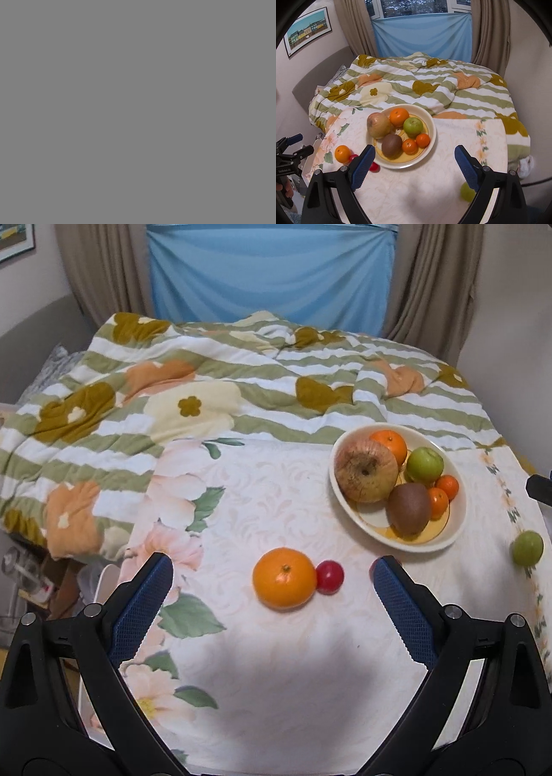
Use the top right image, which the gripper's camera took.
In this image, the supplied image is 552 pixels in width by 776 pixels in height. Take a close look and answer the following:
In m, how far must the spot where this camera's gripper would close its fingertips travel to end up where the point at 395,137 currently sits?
0.130

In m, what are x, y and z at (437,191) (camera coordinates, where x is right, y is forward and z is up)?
(0.053, 0.196, -0.168)

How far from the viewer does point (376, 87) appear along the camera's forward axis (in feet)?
2.444

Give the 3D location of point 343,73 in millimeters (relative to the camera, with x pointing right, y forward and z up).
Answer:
(-907, 1053, 566)

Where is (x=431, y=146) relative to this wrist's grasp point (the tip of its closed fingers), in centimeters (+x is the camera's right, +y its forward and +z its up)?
(3.8, 10.7, -3.1)

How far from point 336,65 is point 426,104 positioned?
139.2 cm

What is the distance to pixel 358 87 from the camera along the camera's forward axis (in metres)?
0.853

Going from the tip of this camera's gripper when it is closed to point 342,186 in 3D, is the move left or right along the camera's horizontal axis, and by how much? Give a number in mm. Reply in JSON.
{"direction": "left", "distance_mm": 50}

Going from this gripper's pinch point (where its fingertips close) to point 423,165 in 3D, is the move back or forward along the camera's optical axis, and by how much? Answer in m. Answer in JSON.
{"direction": "forward", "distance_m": 0.111}

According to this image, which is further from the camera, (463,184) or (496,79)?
(496,79)

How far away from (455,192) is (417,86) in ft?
2.045

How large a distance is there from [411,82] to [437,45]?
84.5cm

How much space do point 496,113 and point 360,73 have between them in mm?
1191

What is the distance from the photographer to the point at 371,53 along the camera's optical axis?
1.225 m

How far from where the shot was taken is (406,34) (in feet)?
3.546

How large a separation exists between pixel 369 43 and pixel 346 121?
4.289 feet

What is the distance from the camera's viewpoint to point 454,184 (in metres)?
0.197

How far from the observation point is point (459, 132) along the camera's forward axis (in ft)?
0.929

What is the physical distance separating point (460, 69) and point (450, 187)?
91.1 centimetres

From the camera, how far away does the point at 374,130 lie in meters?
0.252

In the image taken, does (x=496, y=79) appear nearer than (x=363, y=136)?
No

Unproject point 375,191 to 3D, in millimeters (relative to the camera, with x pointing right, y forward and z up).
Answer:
(-99, 207, -186)

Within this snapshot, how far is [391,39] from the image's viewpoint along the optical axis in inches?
45.71

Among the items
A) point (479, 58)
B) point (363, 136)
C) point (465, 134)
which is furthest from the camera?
point (479, 58)

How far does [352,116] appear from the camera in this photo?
384 mm

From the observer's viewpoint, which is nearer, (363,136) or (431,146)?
(431,146)

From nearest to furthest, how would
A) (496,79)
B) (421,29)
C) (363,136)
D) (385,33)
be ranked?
(363,136) → (496,79) → (421,29) → (385,33)
